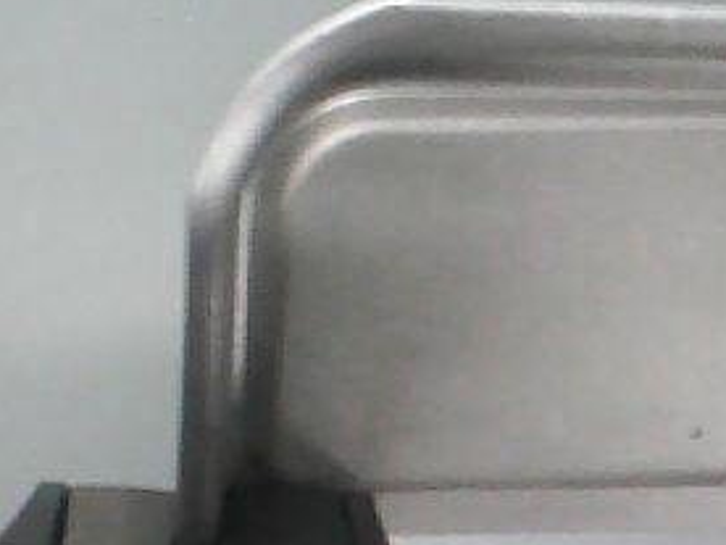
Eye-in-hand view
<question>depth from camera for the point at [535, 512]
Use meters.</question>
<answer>0.135 m</answer>
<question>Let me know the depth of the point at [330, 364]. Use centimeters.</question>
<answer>12.4 cm</answer>
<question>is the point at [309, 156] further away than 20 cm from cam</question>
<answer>no</answer>
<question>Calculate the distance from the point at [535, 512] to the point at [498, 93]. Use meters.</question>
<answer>0.042 m</answer>
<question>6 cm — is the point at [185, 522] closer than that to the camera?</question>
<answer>no</answer>
